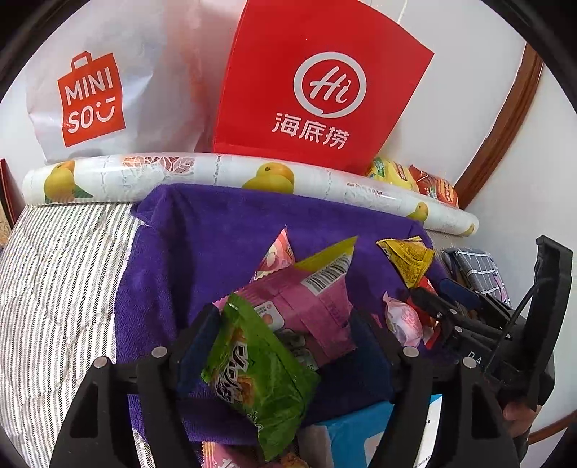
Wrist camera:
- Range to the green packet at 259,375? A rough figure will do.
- 0.10m from the camera.
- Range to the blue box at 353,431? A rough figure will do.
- 0.09m from the camera.
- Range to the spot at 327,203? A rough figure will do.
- 0.25m from the camera.
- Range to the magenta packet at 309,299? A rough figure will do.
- 0.12m from the camera.
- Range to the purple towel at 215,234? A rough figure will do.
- 0.21m from the camera.
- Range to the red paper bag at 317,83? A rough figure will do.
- 0.19m from the camera.
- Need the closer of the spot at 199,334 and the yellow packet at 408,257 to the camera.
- The spot at 199,334 is closest.
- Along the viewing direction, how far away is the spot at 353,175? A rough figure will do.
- Looks like 0.26m.
